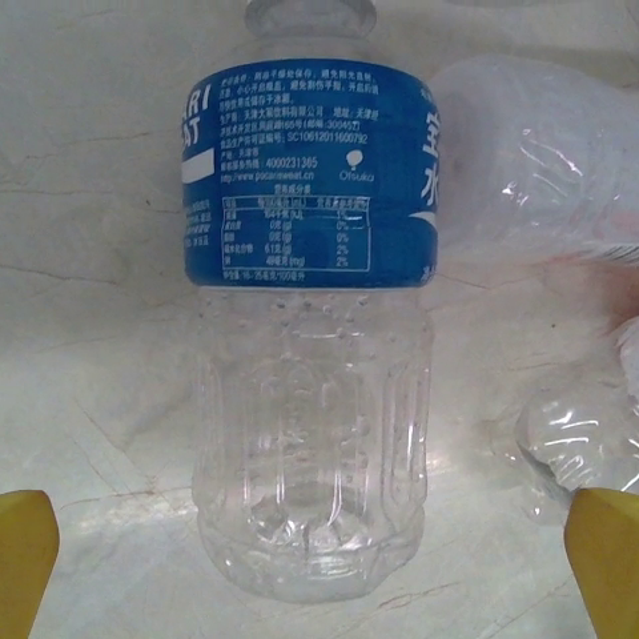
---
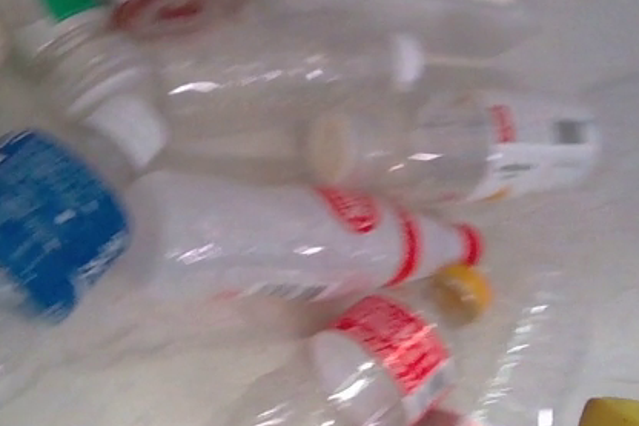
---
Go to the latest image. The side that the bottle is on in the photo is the right.
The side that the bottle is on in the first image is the right.
